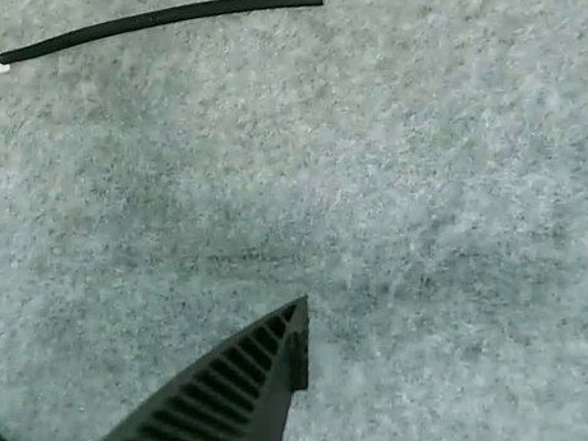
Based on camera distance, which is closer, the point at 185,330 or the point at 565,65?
the point at 565,65

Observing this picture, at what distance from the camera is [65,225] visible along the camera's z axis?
0.218 metres

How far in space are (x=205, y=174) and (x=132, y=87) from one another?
0.159 feet

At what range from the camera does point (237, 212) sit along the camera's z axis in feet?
0.643

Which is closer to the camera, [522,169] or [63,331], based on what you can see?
[522,169]

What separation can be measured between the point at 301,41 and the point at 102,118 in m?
0.080

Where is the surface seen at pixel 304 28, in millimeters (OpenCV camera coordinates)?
(4, -67, 204)

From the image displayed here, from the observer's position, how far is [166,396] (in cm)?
9.8

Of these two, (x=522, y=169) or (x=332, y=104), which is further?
(x=332, y=104)

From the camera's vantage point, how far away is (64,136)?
22.7 cm

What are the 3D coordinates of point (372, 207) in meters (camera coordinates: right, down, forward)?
(0.025, -0.004, 0.181)

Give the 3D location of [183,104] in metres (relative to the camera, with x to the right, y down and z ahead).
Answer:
(-0.040, -0.042, 0.213)

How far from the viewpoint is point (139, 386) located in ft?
0.633

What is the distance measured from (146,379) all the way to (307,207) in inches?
3.04

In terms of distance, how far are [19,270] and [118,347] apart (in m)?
0.052

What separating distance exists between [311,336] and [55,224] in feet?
0.351

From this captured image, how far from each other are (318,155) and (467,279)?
2.47 inches

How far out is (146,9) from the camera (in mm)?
229

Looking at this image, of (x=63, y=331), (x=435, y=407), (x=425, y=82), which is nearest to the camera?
(x=435, y=407)

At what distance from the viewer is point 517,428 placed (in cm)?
15.2

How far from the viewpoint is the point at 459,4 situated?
187mm

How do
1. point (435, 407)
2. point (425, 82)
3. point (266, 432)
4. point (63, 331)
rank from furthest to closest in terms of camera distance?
point (63, 331), point (425, 82), point (435, 407), point (266, 432)

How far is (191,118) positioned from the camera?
0.211 metres
